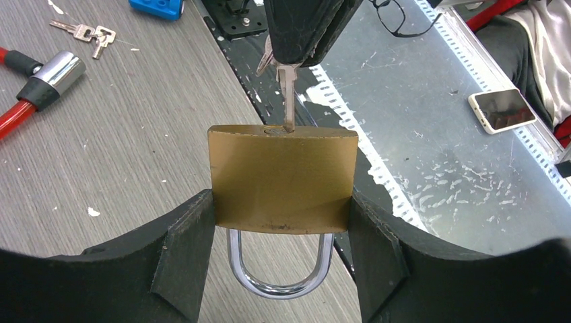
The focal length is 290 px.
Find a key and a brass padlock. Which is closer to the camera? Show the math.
Key: at (82, 30), depth ≈ 30.4 cm
Brass padlock: at (282, 171), depth ≈ 12.8 cm
Depths: 12.8 < 30.4
Closer: brass padlock
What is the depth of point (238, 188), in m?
0.133
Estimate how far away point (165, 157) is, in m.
0.289
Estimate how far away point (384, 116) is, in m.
0.427
